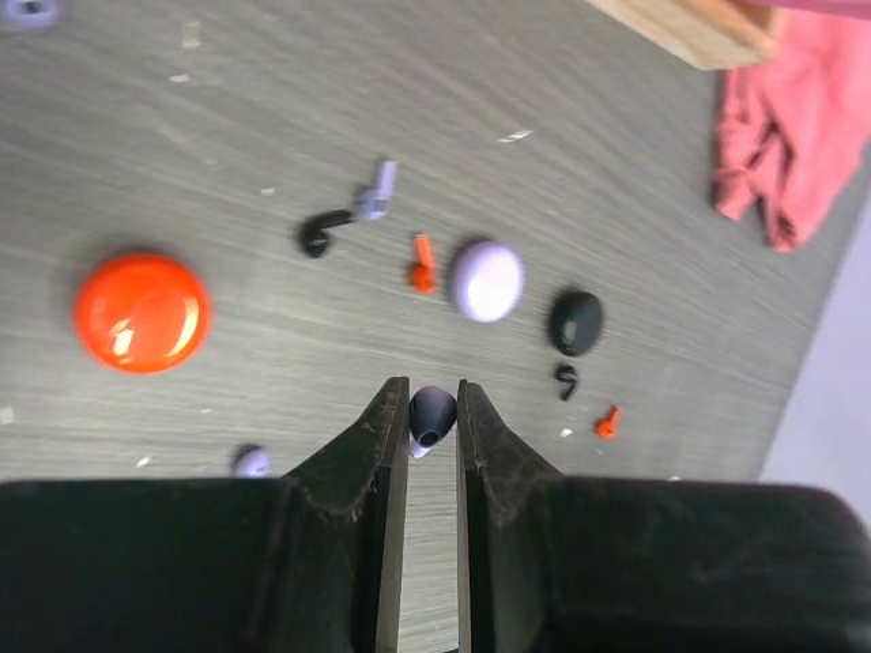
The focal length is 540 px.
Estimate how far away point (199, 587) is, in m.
0.031
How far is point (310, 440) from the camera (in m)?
0.292
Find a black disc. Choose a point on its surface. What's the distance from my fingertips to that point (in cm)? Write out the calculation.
Where the fingertips would meet: at (427, 389), depth ≈ 14.9 cm
Black disc: at (576, 316), depth ≈ 37.5 cm
Forward = object depth - fingertip depth = 37.5 - 14.9 = 22.6 cm
Right of the fingertips ≈ 10.1 cm
Down from the fingertips ≈ -2.6 cm
Distance = √(forward² + right² + down²) = √(22.6² + 10.1² + (-2.6)²) = 24.9 cm
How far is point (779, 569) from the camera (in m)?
0.032
